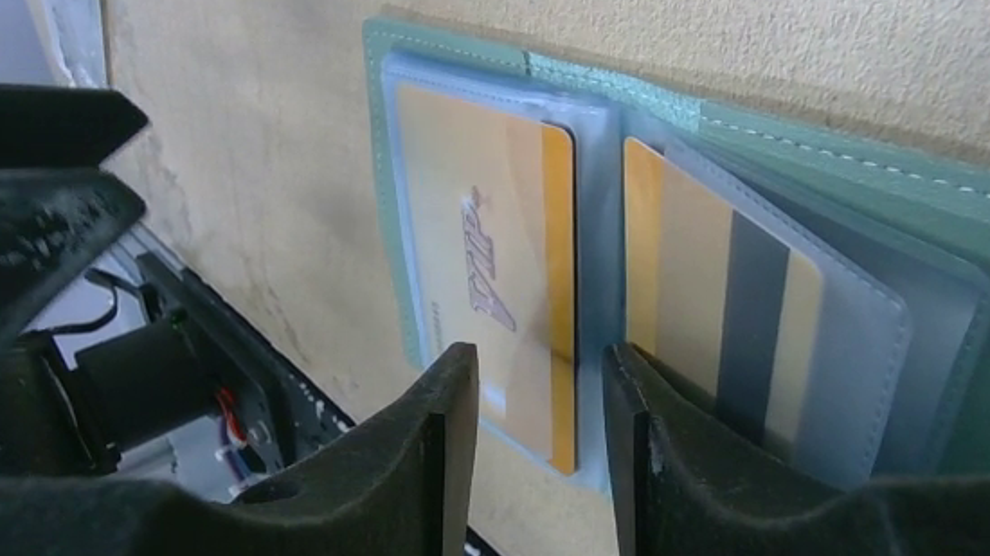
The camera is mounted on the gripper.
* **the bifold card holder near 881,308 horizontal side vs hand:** Right
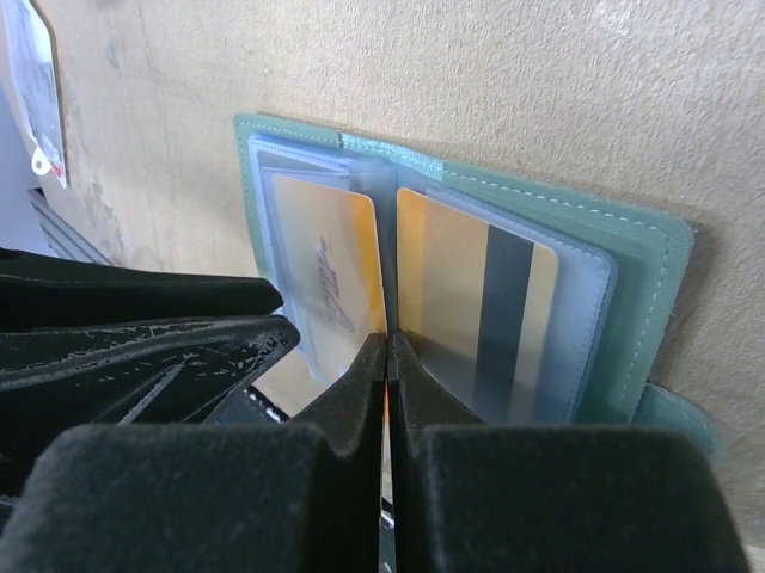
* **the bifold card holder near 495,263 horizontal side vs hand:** Right
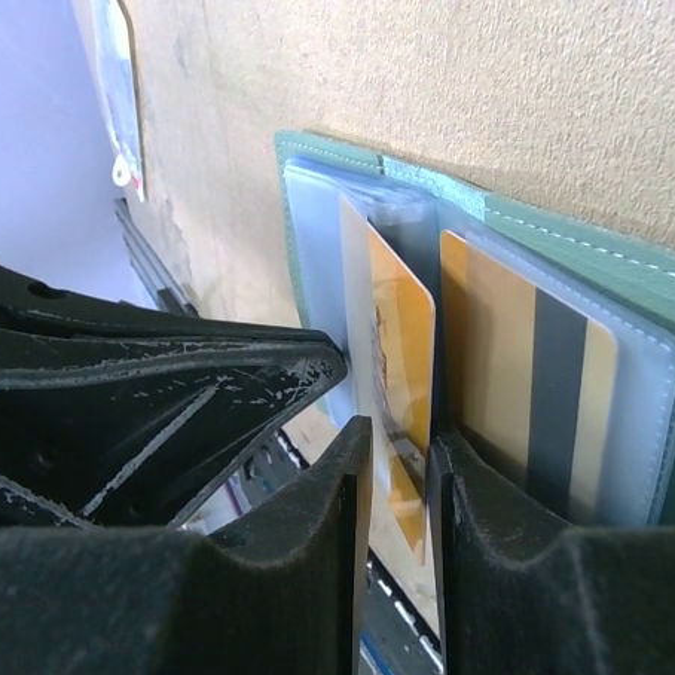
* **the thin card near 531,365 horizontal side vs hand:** Right
